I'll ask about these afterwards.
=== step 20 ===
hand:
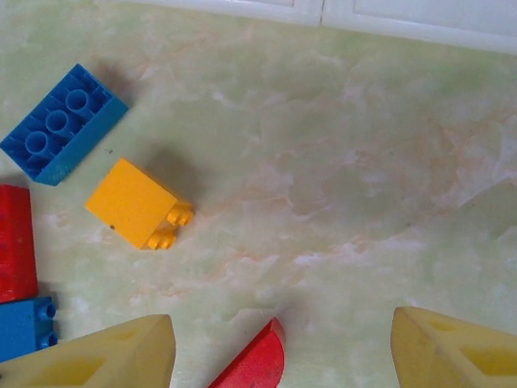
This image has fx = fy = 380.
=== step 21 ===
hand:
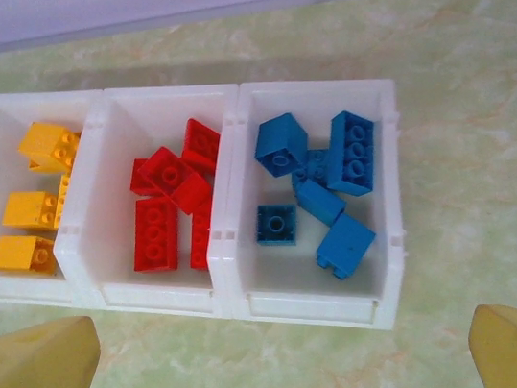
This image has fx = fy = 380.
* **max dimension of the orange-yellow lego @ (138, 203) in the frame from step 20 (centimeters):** 5
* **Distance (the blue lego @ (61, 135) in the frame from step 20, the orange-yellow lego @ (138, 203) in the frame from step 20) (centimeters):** 7
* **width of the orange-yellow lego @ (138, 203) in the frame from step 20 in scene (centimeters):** 3
